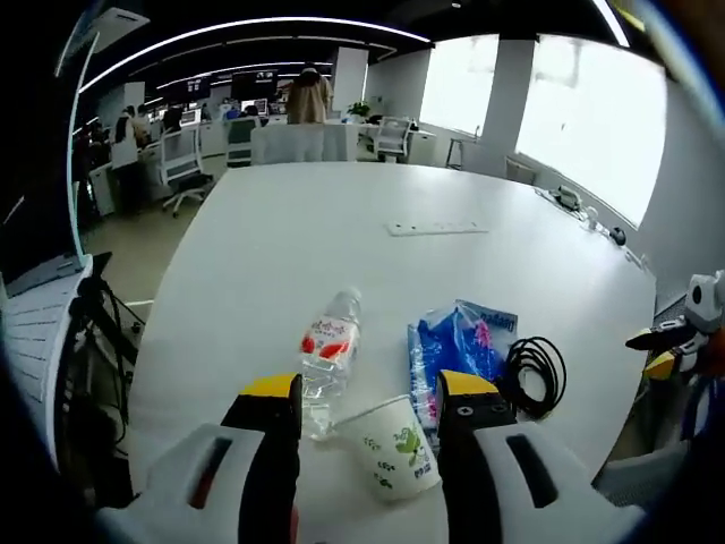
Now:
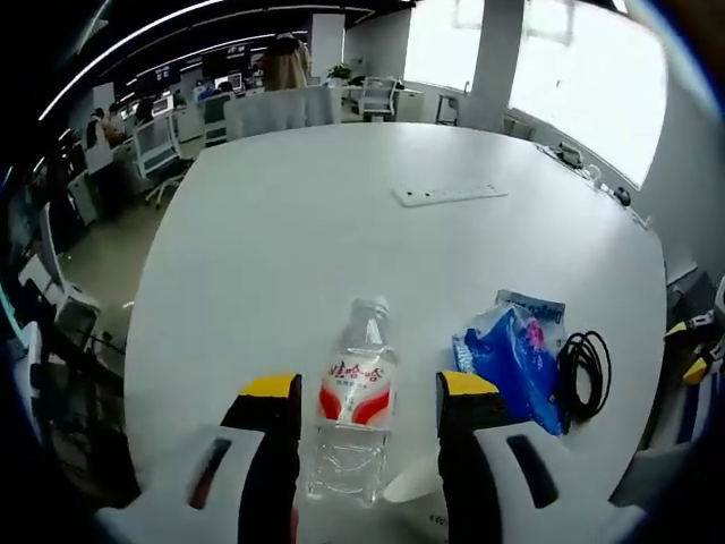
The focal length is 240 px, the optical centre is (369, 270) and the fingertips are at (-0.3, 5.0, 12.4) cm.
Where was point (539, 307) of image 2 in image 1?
[491, 315]
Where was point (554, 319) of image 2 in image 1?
[507, 327]
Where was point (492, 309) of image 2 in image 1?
[442, 309]
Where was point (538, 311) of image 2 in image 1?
[490, 318]
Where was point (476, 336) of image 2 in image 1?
[427, 327]
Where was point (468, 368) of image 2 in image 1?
[419, 353]
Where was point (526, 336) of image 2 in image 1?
[474, 334]
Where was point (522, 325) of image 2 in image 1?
[470, 325]
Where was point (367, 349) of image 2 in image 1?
[340, 316]
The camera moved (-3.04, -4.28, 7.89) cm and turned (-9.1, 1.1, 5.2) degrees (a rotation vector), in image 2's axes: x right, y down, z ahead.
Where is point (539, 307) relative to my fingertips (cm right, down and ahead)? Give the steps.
Same point in image 1: (491, 315)
Lens distortion: too large to triangulate
Depth by eye: about 22.3 cm
Right of the camera: about 19.6 cm
Down from the camera: about 4.2 cm
From the fingertips = (right, down, depth) - fingertips = (19.6, 4.2, 22.3) - (-0.3, 5.0, 12.4) = (19.9, -0.8, 9.9) cm
Between the fingers? no
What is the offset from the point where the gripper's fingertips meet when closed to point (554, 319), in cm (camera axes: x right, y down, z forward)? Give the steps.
Same point in image 1: (507, 327)
Lens distortion: too large to triangulate
Depth by eye: about 22.1 cm
Right of the camera: about 22.2 cm
Down from the camera: about 5.8 cm
From the fingertips = (right, down, depth) - fingertips = (22.2, 5.8, 22.1) - (-0.3, 5.0, 12.4) = (22.5, 0.8, 9.7) cm
Between the fingers? no
